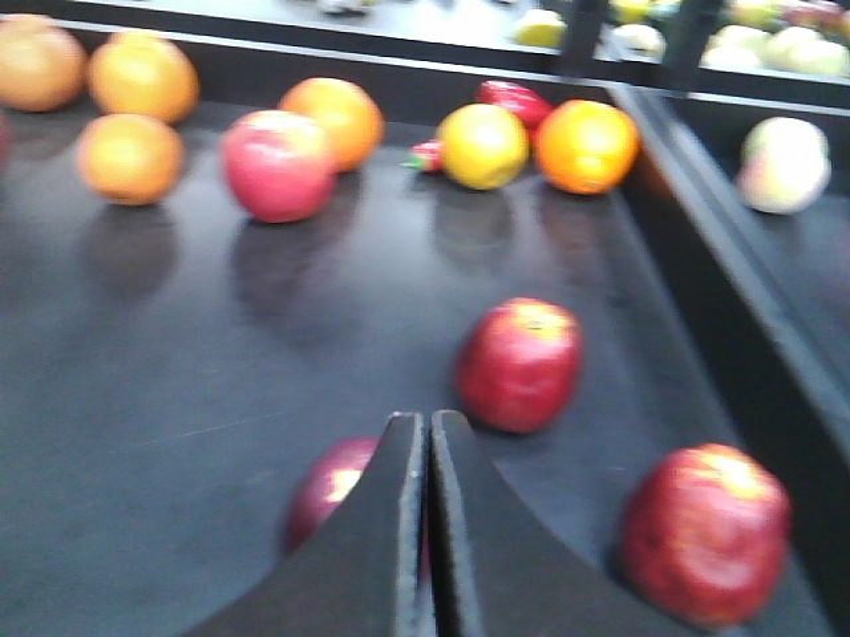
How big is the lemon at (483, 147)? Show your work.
Real size ≈ 8.6 cm
Edges: (474, 104), (493, 188)
Size in pixels = √((493 - 474)² + (188 - 104)²) = 86 px
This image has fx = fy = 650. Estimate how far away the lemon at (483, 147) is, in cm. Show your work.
Depth = focal length · real size / size in pixels = 650 · 8.6 / 86 = 65.0 cm
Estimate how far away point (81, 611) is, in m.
0.310
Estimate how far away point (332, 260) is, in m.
0.561
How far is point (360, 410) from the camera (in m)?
0.427
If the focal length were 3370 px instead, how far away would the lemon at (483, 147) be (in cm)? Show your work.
Depth = focal length · real size / size in pixels = 3370 · 8.6 / 86 = 337.0 cm
